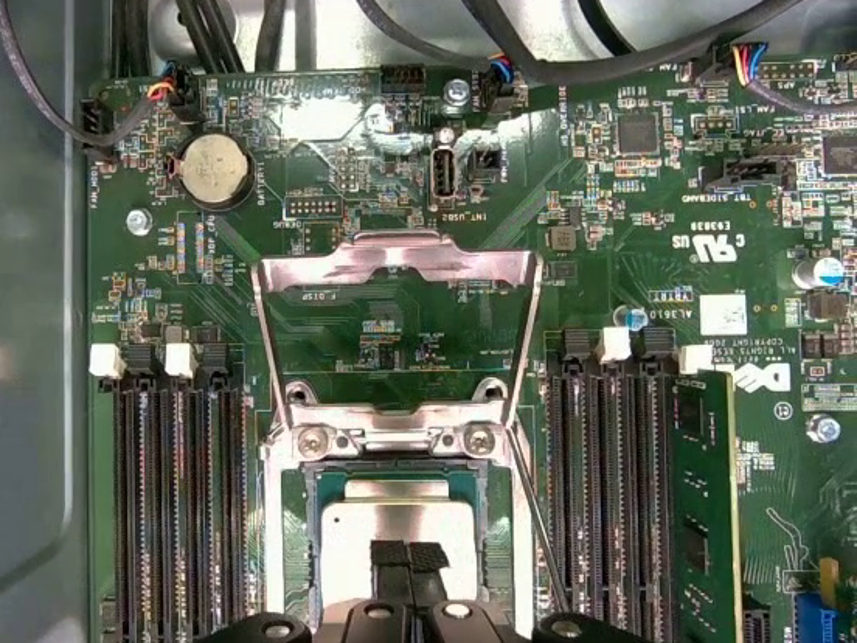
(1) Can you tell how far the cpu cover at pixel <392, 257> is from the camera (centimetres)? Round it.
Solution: It's 17cm away.
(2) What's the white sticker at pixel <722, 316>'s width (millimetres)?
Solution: Something like 13mm.
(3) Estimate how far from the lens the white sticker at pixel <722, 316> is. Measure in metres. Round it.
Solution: The depth is 0.17m.
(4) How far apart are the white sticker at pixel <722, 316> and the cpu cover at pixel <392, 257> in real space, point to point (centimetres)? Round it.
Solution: It comes to 10cm.
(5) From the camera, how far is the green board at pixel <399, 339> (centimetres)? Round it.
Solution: It's 18cm away.
